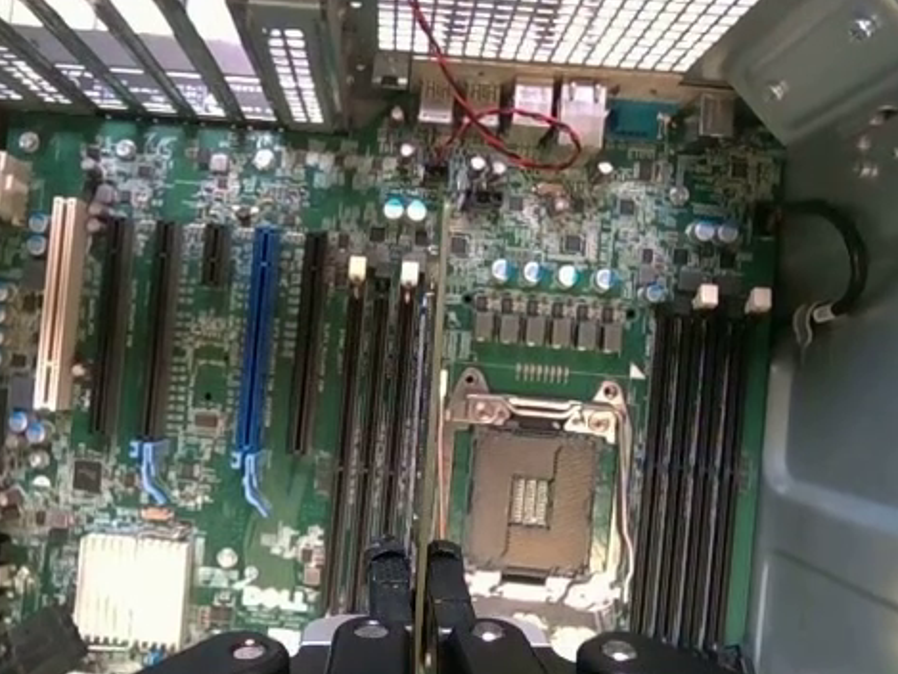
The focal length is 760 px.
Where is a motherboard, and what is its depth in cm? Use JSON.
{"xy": [274, 351], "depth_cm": 30.9}
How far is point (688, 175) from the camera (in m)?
0.305
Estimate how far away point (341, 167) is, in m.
0.310
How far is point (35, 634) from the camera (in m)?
0.259
